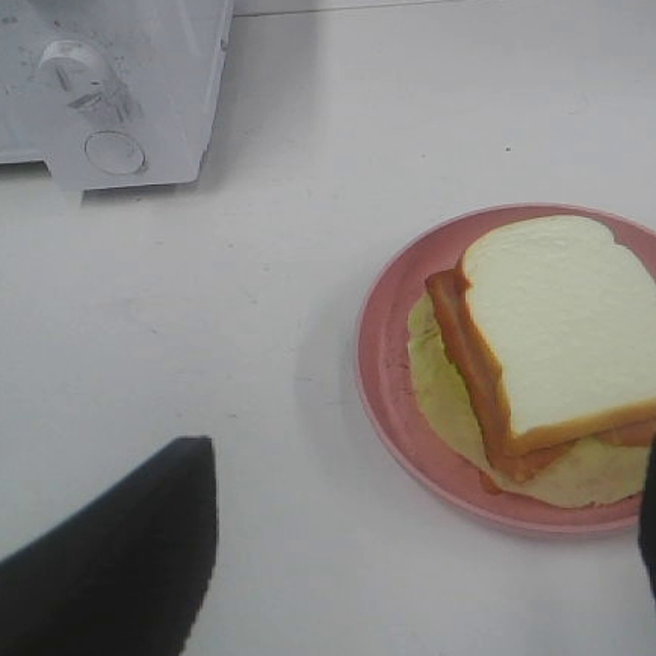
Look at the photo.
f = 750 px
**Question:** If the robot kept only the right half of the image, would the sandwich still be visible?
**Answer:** Yes

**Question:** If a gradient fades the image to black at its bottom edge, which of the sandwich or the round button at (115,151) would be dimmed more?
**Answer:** The sandwich

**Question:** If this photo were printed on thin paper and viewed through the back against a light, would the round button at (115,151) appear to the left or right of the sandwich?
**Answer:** Right

